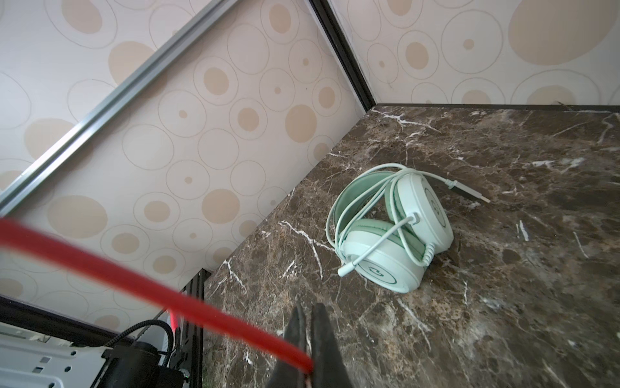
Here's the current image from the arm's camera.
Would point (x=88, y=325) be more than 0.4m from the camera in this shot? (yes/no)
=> Yes.
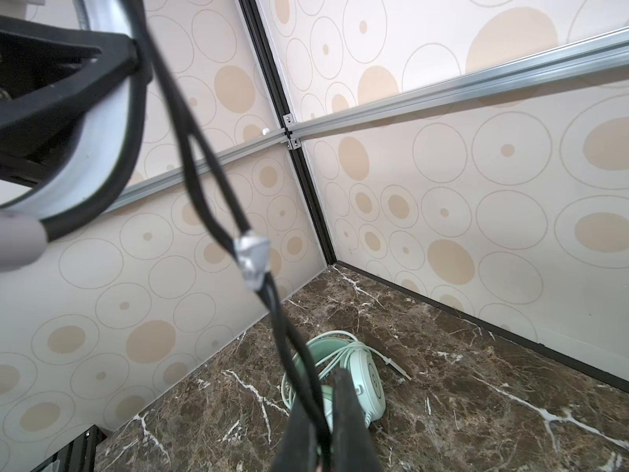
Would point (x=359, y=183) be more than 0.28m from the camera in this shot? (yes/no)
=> Yes.
